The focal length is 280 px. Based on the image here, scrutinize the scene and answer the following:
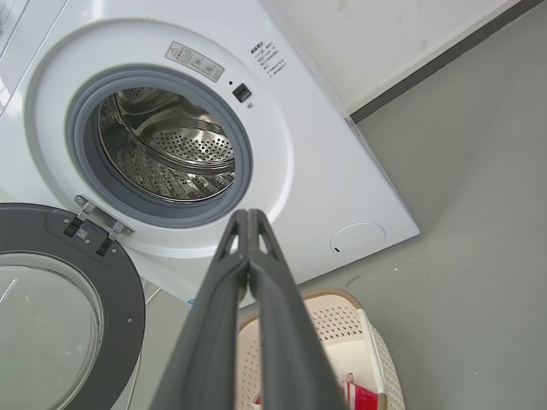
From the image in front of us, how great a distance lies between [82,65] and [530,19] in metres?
1.175

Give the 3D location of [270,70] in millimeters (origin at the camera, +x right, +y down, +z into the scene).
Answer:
(-4, -188, 393)

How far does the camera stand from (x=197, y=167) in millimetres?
927

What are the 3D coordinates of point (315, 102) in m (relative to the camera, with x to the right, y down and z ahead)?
(0.062, -0.153, 0.425)

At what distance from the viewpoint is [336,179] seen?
518 millimetres

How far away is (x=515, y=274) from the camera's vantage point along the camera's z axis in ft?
1.643

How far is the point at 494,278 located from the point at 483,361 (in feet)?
0.467

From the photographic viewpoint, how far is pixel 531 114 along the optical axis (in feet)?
2.170

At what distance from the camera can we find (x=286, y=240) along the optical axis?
2.028 feet

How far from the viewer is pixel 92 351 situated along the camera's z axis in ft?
1.666

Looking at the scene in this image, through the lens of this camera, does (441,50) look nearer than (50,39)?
No

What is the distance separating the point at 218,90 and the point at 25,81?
301 mm

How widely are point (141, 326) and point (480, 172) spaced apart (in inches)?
32.11

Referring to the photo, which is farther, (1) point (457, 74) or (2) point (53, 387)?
(1) point (457, 74)

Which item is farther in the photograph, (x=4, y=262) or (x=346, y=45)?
(x=346, y=45)

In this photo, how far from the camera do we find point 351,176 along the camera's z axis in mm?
516

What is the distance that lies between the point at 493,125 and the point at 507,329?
48.2 centimetres

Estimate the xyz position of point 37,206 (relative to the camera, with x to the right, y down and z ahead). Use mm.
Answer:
(-452, 4, 489)

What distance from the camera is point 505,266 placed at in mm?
518

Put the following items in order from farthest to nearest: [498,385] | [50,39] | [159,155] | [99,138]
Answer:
1. [159,155]
2. [99,138]
3. [498,385]
4. [50,39]

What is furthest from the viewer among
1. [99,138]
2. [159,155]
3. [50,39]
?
[159,155]

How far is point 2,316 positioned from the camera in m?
0.420

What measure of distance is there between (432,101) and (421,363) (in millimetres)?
744
